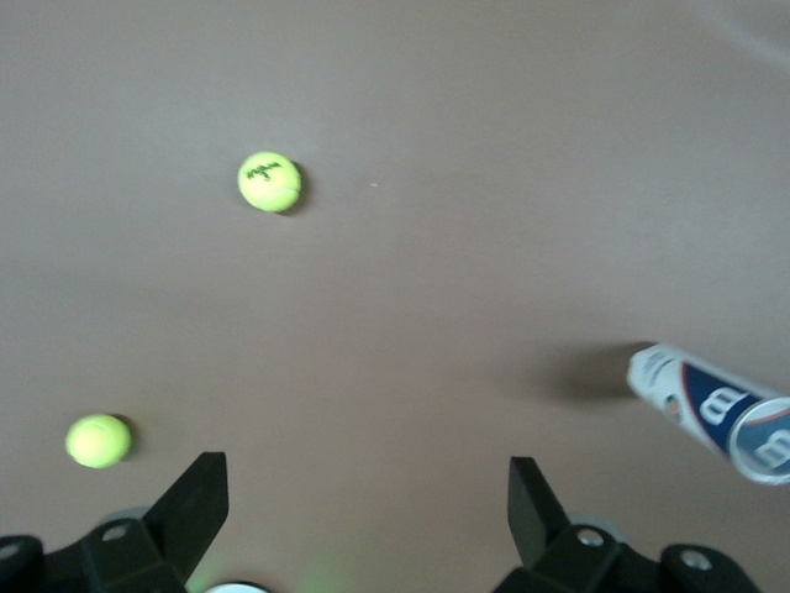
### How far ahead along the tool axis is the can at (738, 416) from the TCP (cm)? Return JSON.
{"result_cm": 24}

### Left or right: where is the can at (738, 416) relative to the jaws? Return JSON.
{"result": "right"}

